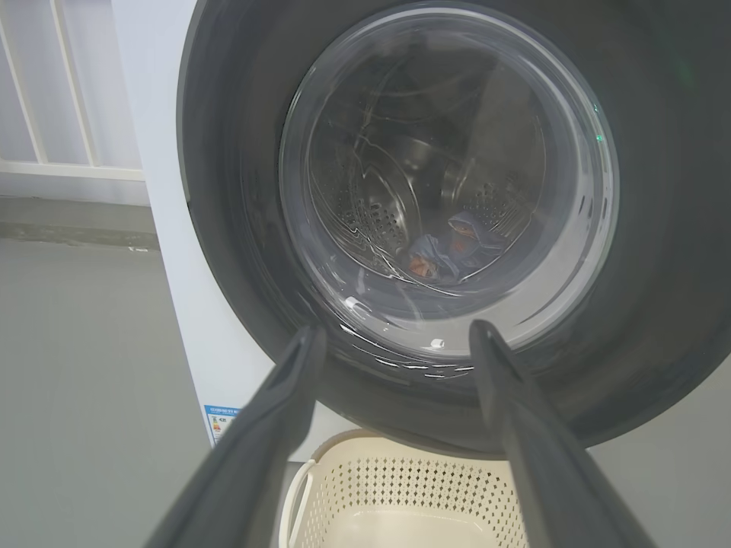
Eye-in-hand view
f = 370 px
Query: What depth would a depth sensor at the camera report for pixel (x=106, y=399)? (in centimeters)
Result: about 76.5 cm
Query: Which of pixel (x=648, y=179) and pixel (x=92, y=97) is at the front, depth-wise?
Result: pixel (x=648, y=179)
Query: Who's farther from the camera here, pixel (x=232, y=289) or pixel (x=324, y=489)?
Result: pixel (x=324, y=489)
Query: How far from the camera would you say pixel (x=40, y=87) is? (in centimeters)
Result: about 135.2 cm
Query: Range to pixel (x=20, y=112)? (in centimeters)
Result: about 138.6 cm
